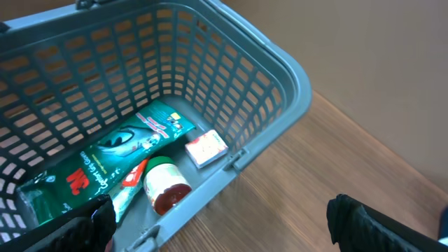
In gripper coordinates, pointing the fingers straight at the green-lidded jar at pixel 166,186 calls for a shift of 9 cm to the left and 16 cm down.
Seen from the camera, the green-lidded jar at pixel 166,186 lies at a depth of 34 cm.
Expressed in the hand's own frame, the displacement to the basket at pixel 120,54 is 17 cm to the left, 1 cm up and 31 cm forward.
